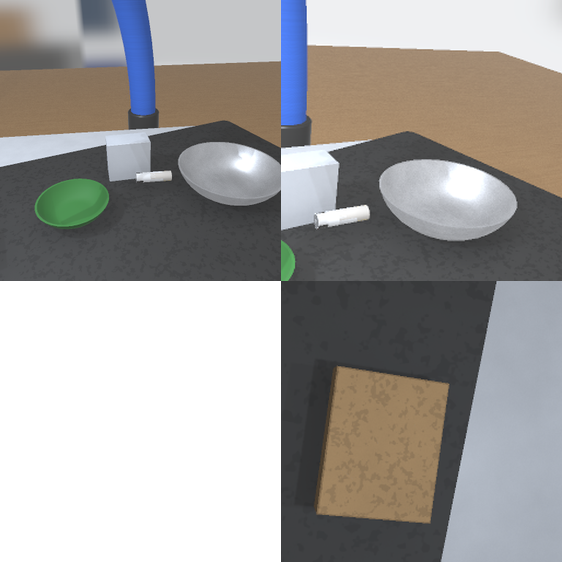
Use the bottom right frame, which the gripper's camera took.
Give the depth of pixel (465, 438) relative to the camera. 13.0in
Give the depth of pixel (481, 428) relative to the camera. 13.1in
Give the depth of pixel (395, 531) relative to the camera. 12.7in
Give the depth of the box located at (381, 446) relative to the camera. 11.6in
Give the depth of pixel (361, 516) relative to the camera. 11.5in
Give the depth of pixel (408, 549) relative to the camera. 12.8in
